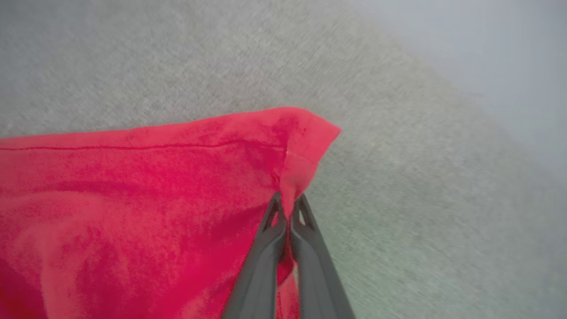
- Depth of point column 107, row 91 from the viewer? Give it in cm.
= 14.9
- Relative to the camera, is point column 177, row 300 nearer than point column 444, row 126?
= Yes
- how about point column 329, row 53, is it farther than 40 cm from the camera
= No
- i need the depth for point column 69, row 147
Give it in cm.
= 12.6
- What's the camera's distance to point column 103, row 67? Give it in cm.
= 15.1
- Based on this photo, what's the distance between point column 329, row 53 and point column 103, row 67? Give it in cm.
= 16.9
